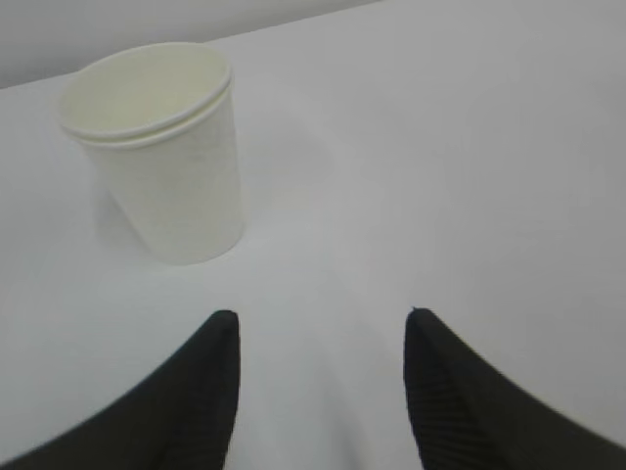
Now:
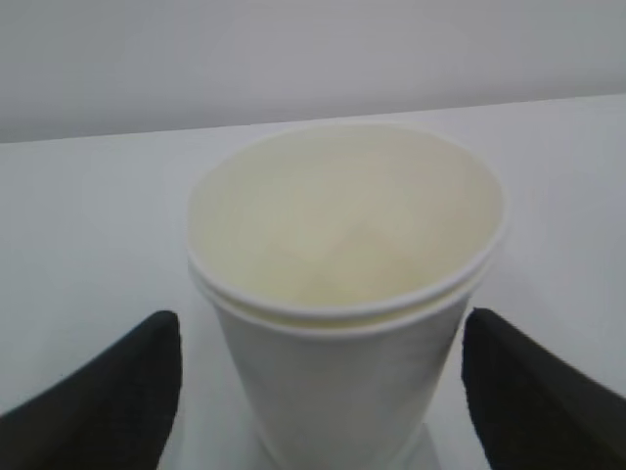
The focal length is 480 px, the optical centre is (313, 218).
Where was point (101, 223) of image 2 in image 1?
[12, 150]
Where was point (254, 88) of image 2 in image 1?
[113, 33]
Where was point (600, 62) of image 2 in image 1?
out of view
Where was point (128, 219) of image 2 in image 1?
[32, 144]
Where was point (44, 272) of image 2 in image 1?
out of view
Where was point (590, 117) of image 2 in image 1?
[370, 19]
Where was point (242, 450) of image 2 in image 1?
[134, 242]
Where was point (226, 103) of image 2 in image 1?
[92, 49]
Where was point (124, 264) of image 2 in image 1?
[37, 171]
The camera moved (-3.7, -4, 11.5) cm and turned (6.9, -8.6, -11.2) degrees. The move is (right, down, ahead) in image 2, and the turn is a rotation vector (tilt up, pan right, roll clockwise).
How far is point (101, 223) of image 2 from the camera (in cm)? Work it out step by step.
Match in image 1: (12, 150)
Lens distortion: small
Without the rotation = (12, 150) rotated by (-6.9, 8.6, 11.2) degrees = (119, 166)
Disparity in y = 166 - 223 = -57 px
Pixels from centre = 166 - 218 = -52 px
Depth = (focal length × move down - pixels from centre × move ahead) / disparity = (480 × (-4) - (-52) × 11.5) / (-57) = (-1920 - (-598)) / (-57) = -1322 / (-57) = 23.2 cm
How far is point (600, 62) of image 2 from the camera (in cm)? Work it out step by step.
Match in image 1: out of view, so can't triangulate
Depth ≈ 36.6 cm
